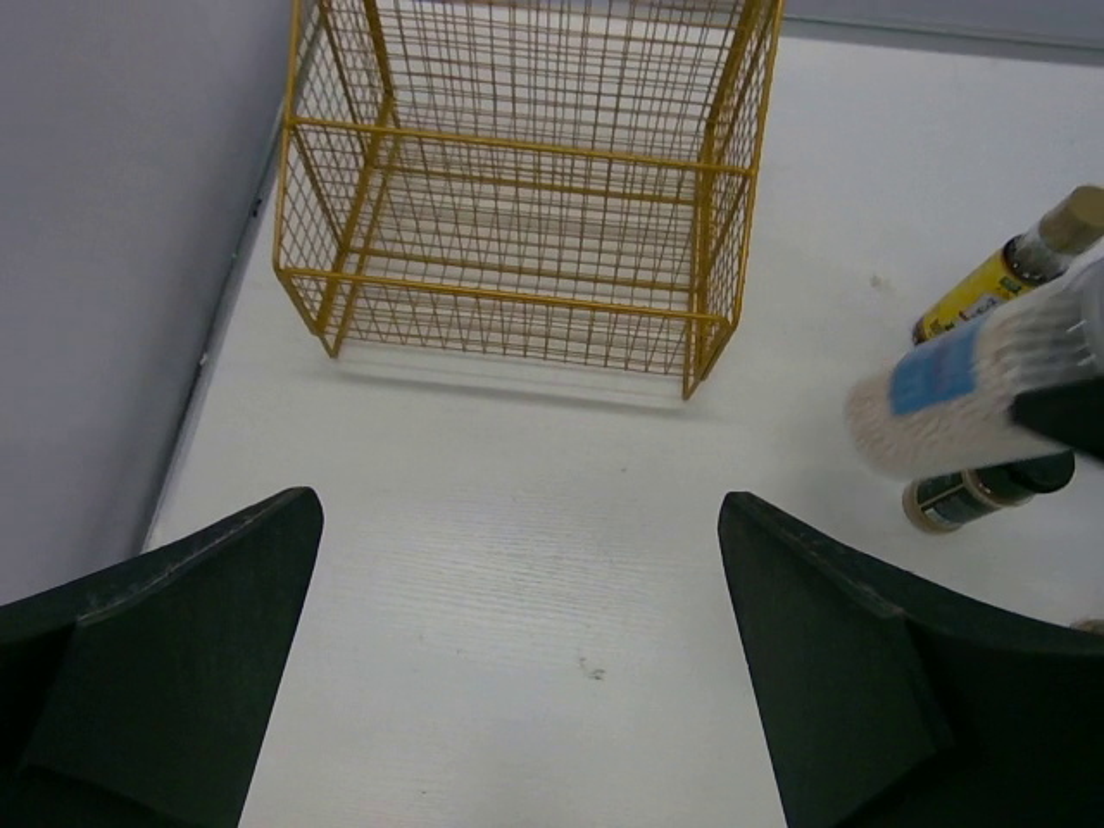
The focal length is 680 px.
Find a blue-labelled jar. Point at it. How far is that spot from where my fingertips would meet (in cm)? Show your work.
Where the fingertips would meet: pixel (520, 502), depth ≈ 14.9 cm
Blue-labelled jar: pixel (940, 387), depth ≈ 26.8 cm
Forward = object depth − fingertip depth = 26.8 − 14.9 = 11.9 cm
Right of the fingertips ≈ 16.4 cm
Down from the fingertips ≈ -3.2 cm
Distance = √(forward² + right² + down²) = √(11.9² + 16.4² + (-3.2)²) = 20.5 cm
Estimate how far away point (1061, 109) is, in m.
0.57
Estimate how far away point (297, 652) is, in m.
0.41
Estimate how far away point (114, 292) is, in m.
0.43
